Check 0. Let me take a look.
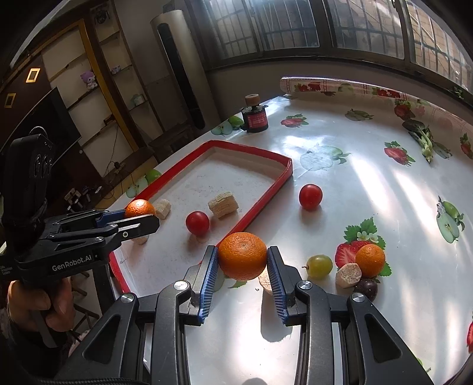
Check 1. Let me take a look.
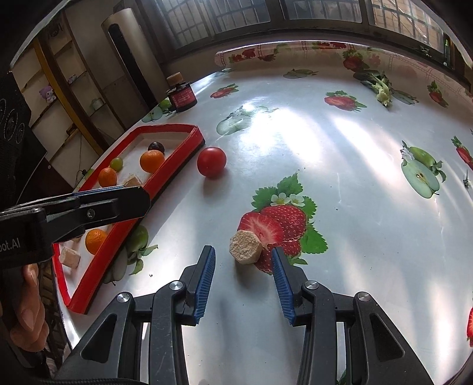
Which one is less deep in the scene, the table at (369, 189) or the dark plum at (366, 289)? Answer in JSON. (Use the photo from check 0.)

{"answer": "dark plum"}

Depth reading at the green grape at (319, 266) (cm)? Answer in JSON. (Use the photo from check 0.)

{"answer_cm": 16.1}

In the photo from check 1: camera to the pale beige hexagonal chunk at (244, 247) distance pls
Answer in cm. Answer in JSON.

{"answer_cm": 12.6}

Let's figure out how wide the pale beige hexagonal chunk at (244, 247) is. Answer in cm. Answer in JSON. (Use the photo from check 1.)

{"answer_cm": 2.6}

